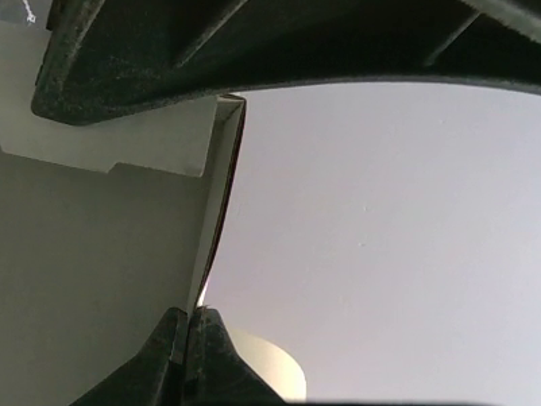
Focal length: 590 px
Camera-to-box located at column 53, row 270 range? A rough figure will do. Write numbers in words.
Six inches.
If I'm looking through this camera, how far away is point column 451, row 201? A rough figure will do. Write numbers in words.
Twenty-seven inches.
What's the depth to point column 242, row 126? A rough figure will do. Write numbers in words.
Six inches.
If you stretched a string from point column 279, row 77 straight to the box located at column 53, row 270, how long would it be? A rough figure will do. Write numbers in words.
Three inches.
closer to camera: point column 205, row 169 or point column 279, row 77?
Point column 279, row 77.
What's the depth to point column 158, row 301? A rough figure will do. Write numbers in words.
Six inches.
